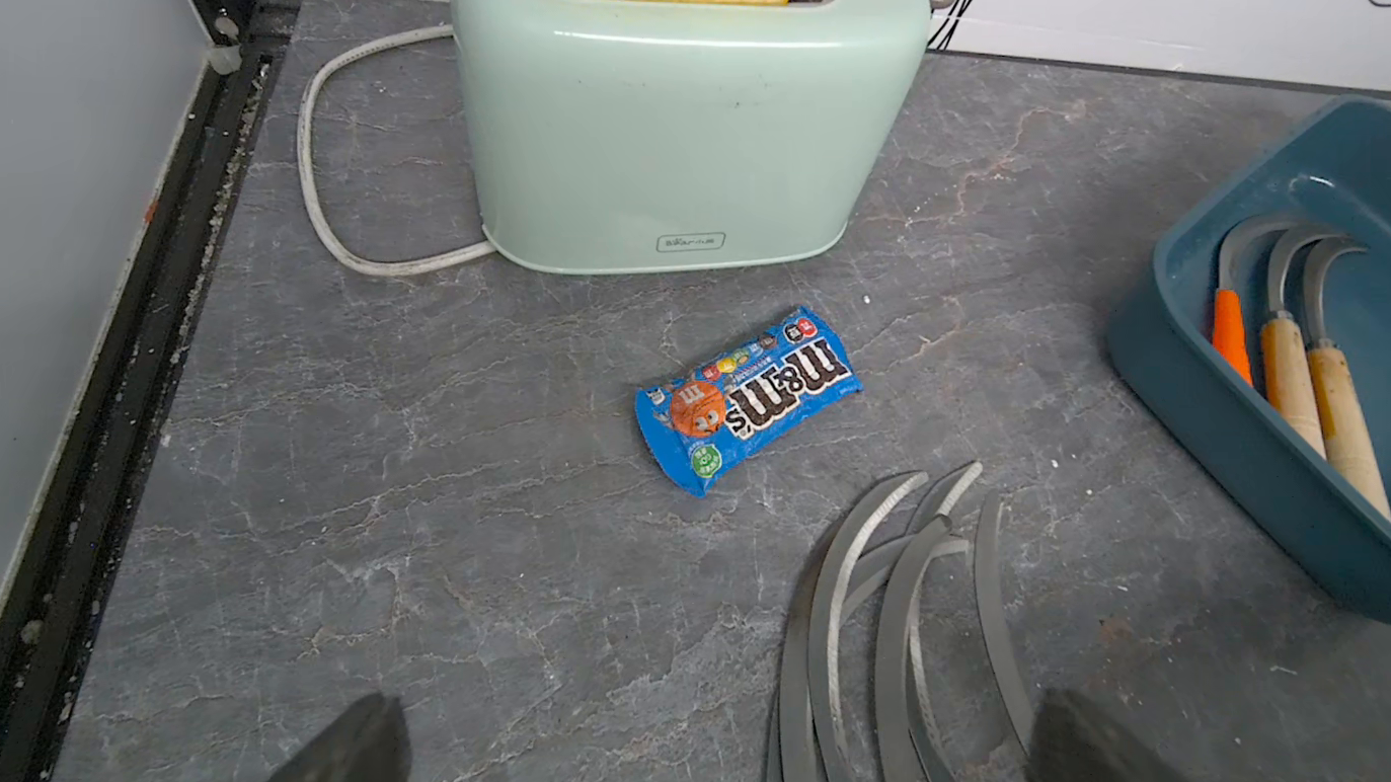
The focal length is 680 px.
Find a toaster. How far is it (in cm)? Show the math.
Location: (678, 134)
Edges: (458, 62), (907, 90)
Size in the image = sqrt((907 - 458)^2 + (90 - 62)^2) = 450 px
True size ≈ 20.8 cm
Distance from the camera = focal length * true size / size in the image = 680 * 20.8 / 450 = 31.4 cm
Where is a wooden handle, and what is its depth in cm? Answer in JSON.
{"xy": [1346, 438], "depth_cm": 41.6}
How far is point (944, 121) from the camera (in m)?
0.53
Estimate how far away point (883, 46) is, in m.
0.31
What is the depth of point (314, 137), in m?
0.42
